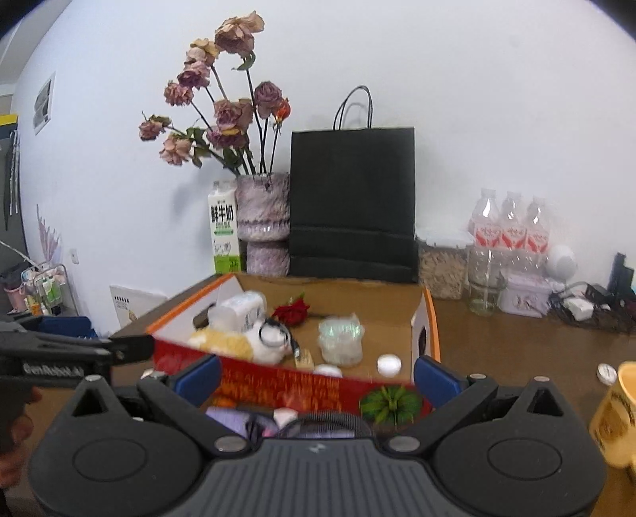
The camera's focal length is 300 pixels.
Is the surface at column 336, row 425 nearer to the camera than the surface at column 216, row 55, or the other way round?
the surface at column 336, row 425
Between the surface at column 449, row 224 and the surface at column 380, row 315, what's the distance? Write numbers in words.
thirty centimetres
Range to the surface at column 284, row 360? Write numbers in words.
thirty-seven centimetres
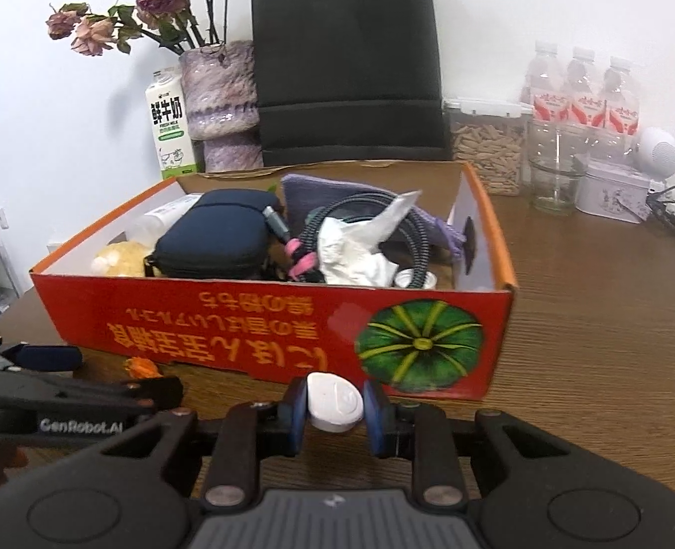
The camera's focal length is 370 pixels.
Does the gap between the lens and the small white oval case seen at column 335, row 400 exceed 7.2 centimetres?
yep
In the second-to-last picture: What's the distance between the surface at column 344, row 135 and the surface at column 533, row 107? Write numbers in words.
forty-four centimetres
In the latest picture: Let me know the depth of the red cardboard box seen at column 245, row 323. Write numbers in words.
eighteen centimetres
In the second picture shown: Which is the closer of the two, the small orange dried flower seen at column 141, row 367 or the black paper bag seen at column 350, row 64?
the small orange dried flower
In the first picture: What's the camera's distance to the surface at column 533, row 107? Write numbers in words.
forty-three centimetres
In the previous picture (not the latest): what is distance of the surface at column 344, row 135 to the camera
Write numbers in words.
fifty-two centimetres
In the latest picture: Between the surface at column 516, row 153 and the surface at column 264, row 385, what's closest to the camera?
the surface at column 264, row 385
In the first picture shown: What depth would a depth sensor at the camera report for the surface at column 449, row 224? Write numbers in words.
sixty centimetres
